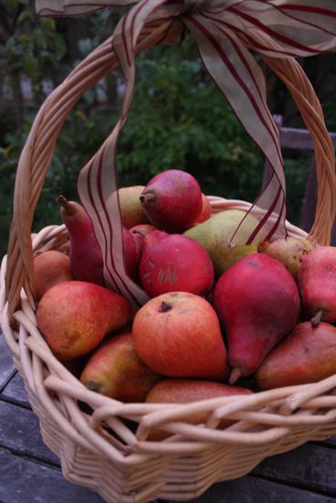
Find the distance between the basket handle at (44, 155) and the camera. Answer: about 590 millimeters
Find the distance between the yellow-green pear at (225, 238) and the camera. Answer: about 683 millimeters
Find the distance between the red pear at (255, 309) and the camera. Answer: about 585 millimeters
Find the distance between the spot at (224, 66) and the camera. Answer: about 606 millimeters
